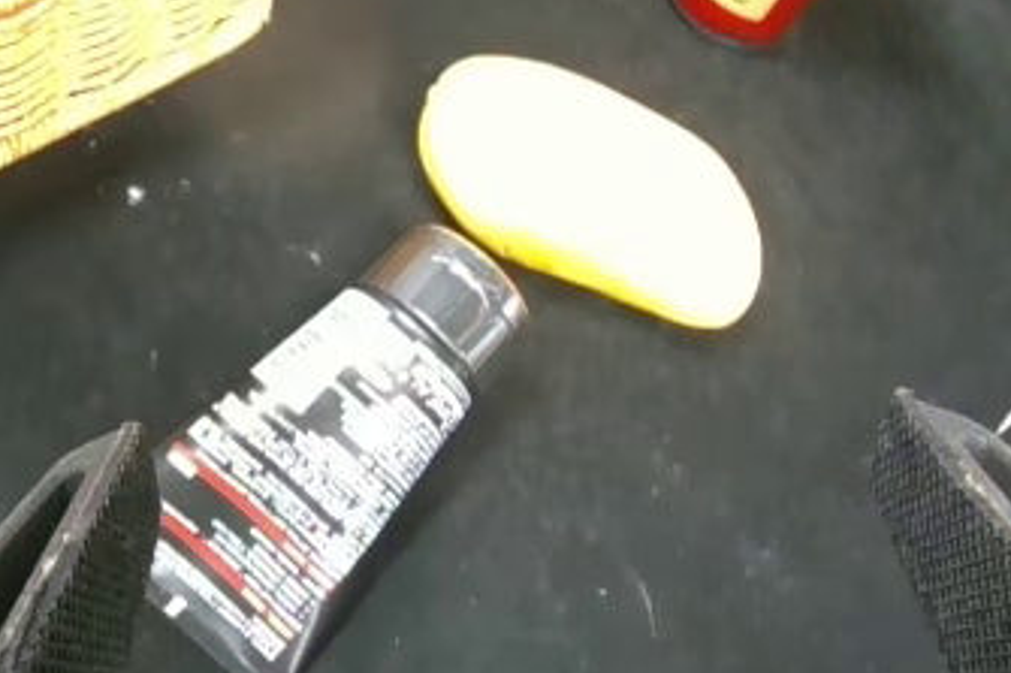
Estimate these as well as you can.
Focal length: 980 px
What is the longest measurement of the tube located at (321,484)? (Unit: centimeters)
13.0 cm
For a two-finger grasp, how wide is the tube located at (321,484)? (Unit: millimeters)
53 mm
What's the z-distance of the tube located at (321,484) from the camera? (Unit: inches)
10.2 in
